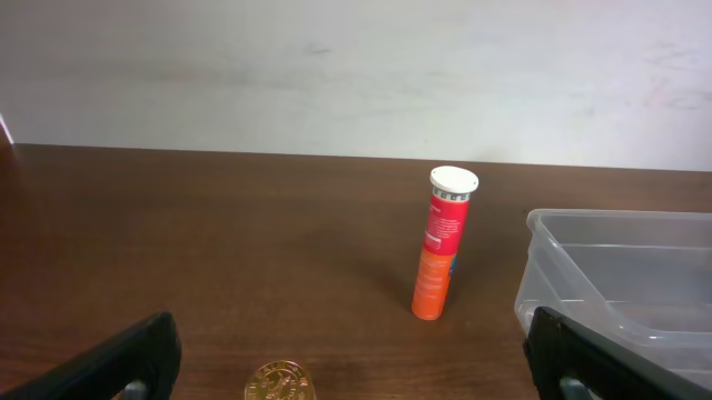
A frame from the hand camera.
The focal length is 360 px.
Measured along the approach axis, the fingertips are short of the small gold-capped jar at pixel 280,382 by 10 cm.
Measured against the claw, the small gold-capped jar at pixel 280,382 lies left.
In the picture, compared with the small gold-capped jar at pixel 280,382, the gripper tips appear higher.
